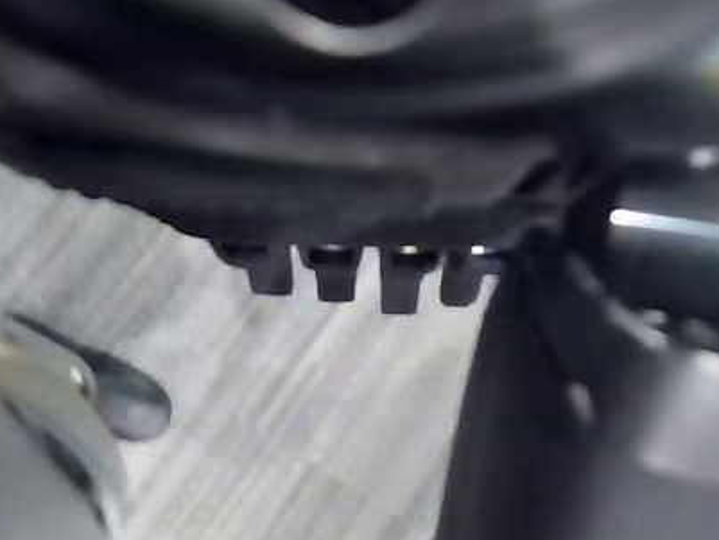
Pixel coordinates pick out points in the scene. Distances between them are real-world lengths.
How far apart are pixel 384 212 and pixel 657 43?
0.097 feet

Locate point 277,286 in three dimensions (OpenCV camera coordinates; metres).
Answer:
(-0.019, 0.004, 0.124)

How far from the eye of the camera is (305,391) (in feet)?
1.962

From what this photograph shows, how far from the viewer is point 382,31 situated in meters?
0.048

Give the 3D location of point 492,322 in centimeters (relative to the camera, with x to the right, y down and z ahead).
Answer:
(1.7, 0.7, 6.6)

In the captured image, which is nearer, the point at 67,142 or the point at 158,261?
the point at 67,142

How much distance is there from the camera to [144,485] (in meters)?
0.553

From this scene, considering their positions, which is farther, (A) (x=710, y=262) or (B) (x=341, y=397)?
(B) (x=341, y=397)

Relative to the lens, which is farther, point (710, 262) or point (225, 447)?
point (225, 447)

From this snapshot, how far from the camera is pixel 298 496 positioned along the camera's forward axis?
1.946 ft

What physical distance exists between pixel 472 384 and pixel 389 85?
4.0 cm

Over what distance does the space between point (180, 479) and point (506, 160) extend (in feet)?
1.964

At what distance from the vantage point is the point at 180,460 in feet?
1.846

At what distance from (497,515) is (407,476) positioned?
615 mm

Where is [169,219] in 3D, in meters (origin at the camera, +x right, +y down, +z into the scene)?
(-0.024, -0.006, 0.069)

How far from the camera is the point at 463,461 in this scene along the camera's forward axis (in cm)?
6.9

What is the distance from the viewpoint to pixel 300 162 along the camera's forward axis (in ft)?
0.185

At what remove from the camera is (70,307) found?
54.3 centimetres

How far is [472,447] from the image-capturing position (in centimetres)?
6.6

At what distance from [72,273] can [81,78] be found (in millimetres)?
557
